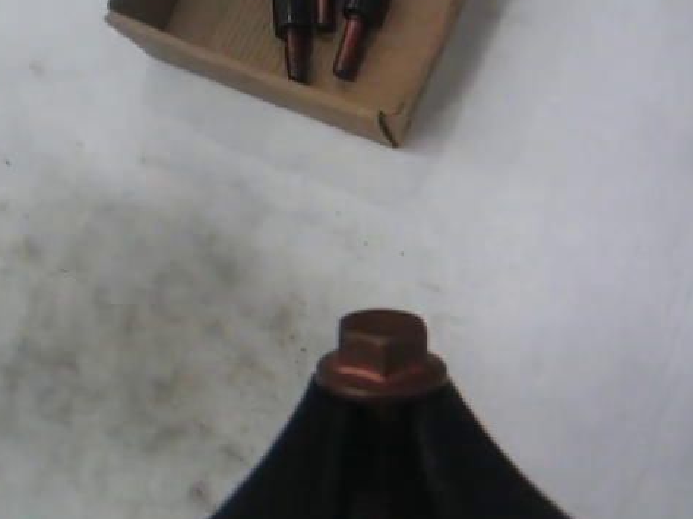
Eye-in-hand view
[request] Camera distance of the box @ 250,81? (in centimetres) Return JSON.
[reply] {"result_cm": 33.4}
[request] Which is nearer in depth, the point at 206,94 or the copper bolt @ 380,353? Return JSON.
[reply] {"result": "copper bolt @ 380,353"}
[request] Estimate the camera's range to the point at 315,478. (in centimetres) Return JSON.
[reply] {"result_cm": 8.4}
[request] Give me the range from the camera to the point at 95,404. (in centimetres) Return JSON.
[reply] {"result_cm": 35.5}
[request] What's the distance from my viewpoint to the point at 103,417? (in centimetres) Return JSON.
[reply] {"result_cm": 35.3}
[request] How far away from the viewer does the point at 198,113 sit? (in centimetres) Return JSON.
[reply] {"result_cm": 37.4}
